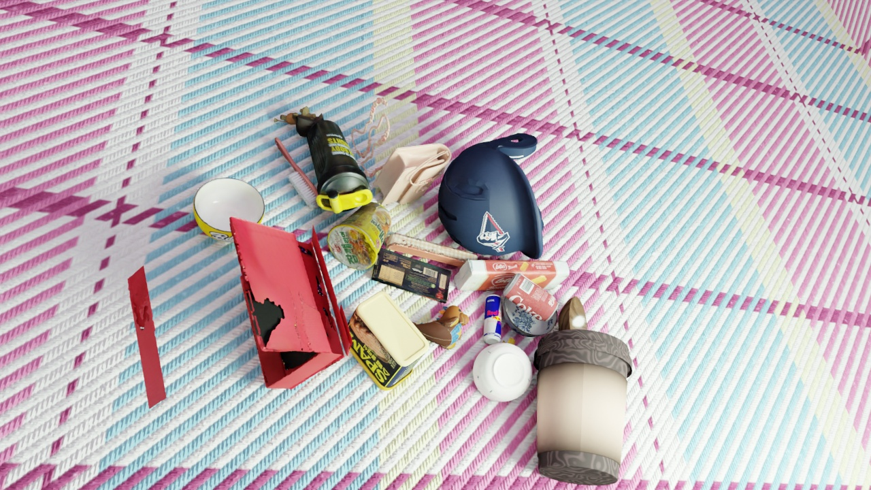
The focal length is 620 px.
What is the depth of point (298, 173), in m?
1.197
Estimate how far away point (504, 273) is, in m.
1.216
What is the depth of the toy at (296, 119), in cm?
127.7
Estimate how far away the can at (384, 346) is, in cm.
104.4
